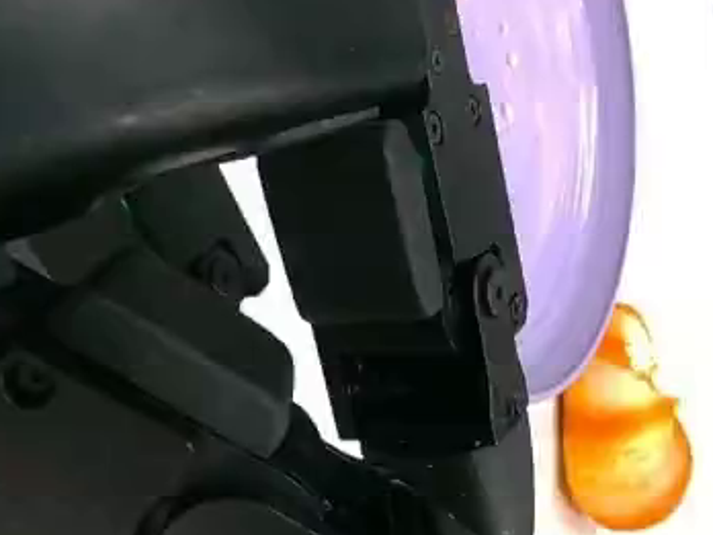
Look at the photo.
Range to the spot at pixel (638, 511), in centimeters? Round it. 34 cm
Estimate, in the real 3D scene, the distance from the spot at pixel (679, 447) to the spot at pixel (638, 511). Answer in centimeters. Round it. 3 cm
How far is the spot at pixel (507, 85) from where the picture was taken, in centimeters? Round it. 29 cm
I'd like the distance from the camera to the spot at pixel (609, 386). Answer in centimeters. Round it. 34 cm
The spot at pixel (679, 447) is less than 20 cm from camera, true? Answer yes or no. No
